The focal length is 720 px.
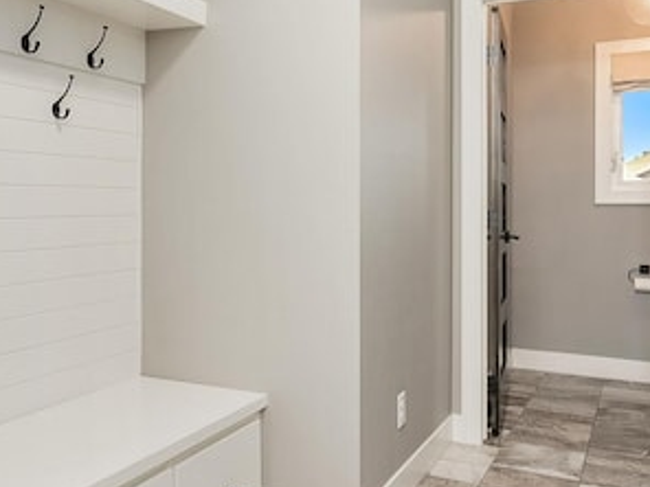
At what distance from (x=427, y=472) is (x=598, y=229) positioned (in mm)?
2461

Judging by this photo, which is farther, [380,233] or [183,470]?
[380,233]

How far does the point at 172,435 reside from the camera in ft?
6.52

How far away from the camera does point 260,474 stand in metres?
2.46

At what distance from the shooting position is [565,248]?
5.04 metres

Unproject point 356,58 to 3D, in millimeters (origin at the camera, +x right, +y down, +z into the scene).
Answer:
(91, -590, 2297)

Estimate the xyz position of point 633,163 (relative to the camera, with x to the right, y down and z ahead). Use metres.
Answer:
(1.89, -0.52, 4.89)

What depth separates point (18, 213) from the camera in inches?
79.6

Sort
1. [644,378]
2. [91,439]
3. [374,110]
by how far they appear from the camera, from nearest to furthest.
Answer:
[91,439] < [374,110] < [644,378]

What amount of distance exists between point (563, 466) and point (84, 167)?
240 centimetres

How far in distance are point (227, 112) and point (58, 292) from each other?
0.84 metres

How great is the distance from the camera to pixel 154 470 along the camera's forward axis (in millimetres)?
1890

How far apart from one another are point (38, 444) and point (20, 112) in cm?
96

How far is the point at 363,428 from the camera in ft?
7.89

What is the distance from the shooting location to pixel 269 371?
2455 millimetres

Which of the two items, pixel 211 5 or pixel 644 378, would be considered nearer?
pixel 211 5

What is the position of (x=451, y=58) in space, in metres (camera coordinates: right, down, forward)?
(0.57, -0.88, 3.49)

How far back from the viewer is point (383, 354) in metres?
2.60

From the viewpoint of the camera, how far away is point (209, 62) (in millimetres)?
2471

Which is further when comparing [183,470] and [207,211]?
[207,211]

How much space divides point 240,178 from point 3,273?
0.86 metres

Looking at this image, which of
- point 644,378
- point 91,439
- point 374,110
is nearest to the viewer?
point 91,439

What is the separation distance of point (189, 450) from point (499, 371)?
2232mm
